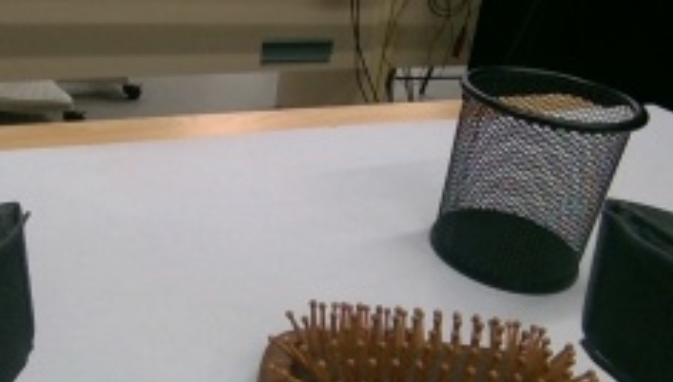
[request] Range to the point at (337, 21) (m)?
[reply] roughly 1.653 m
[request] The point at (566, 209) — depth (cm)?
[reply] roughly 32.7 cm
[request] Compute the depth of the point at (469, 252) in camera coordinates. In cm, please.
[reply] roughly 34.9 cm
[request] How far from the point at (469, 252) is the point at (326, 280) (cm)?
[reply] roughly 8.1 cm
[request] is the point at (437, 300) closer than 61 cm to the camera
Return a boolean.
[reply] true
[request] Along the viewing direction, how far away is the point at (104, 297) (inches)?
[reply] roughly 10.9 in
